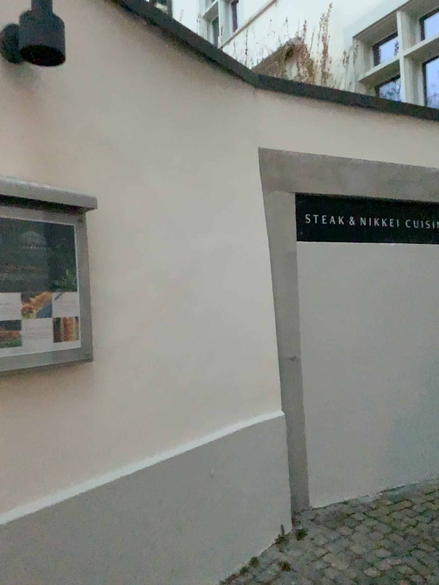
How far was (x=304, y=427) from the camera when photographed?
2805mm

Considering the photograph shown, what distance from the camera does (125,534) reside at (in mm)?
1747

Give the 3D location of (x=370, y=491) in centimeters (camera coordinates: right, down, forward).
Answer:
(94, 126, 298)

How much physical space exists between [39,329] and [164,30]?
1.48 meters

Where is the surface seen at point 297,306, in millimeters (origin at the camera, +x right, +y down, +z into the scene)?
(459, 117, 2824)

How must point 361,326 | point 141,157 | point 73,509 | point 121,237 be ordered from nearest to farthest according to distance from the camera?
point 73,509 < point 121,237 < point 141,157 < point 361,326

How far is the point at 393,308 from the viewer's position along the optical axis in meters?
3.15

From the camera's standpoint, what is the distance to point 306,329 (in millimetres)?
2842

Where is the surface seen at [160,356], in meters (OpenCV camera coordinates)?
(-0.24, 0.29, 1.99)

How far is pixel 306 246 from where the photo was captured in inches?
113

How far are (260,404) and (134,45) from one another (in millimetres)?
1780

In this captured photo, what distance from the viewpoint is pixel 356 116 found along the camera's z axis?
3.09m

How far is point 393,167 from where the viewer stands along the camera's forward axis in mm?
3170

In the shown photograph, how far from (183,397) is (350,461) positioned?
1411mm

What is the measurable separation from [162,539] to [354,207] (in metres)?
2.21

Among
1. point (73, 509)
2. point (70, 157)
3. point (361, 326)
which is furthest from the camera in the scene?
point (361, 326)

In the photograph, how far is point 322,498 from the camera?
283cm

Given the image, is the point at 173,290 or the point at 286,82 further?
the point at 286,82

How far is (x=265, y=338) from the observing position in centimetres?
258

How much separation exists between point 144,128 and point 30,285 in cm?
91

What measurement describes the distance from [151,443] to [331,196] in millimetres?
1881

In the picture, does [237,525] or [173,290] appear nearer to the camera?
[173,290]

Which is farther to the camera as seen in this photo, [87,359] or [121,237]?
[121,237]
